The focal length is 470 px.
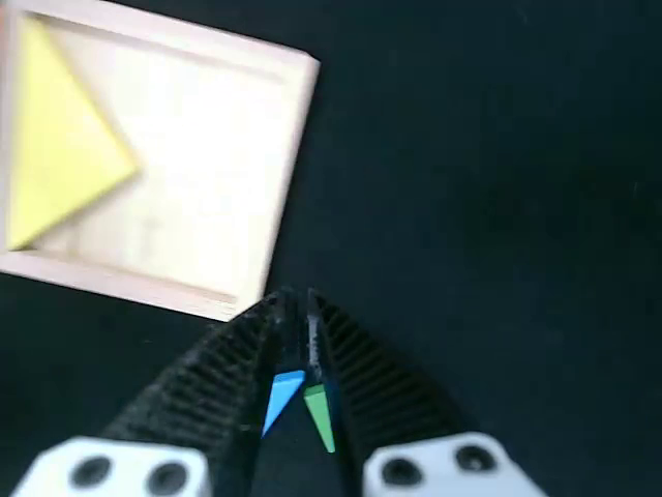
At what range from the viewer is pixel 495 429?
238 millimetres

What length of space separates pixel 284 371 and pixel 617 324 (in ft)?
0.52

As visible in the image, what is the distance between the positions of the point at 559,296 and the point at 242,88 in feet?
0.55

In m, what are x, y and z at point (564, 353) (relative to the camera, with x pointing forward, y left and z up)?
(0.224, -0.114, -0.053)

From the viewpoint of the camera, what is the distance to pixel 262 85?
18.5 centimetres

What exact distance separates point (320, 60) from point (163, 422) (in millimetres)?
147

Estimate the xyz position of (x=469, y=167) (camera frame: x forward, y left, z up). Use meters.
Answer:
(0.197, -0.060, 0.031)

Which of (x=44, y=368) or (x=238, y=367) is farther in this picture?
(x=44, y=368)

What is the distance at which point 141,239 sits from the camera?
0.20 m

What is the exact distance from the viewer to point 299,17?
0.18m

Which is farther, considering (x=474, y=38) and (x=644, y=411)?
(x=644, y=411)

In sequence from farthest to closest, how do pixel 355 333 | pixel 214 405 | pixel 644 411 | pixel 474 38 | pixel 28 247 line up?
pixel 644 411, pixel 28 247, pixel 474 38, pixel 355 333, pixel 214 405

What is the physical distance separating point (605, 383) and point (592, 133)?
0.12 metres

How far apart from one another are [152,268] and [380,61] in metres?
0.13

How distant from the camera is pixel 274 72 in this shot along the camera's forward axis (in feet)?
0.60

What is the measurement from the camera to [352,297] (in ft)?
0.71

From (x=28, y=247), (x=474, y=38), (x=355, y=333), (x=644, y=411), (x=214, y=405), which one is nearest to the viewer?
(x=214, y=405)

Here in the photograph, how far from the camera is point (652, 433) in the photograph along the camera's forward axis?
239 mm

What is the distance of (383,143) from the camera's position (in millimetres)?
194

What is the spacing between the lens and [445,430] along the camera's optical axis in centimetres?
8.4

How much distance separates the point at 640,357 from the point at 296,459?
176mm

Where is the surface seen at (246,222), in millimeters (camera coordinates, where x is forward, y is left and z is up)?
(202, 34, 8)

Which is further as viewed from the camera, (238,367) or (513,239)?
(513,239)
